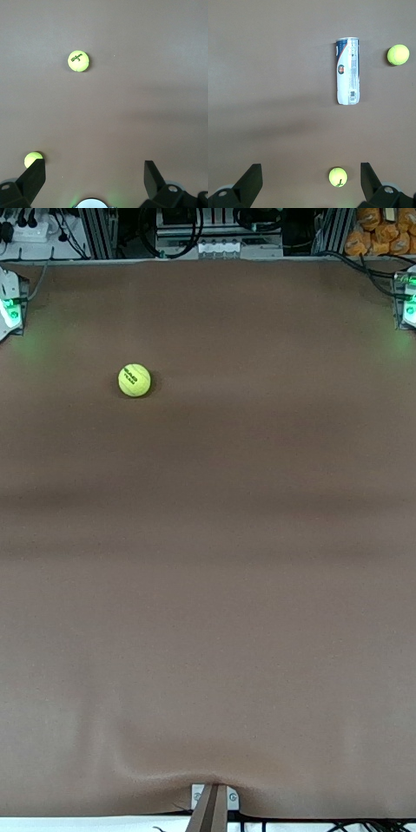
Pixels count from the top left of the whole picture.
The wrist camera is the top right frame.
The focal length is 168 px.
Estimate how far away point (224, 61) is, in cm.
58.1
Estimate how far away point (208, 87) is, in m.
0.60
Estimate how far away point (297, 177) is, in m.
0.67
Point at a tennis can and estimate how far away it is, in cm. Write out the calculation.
Position in the image: (347, 71)
Edge pixels: (347, 37), (348, 104)
Span in pixels = √((348 - 347)² + (104 - 37)²) = 67 px
Actual span ≈ 20.8 cm
Depth = focal length × actual span / span in pixels = 168 × 20.8 / 67 = 52.2 cm
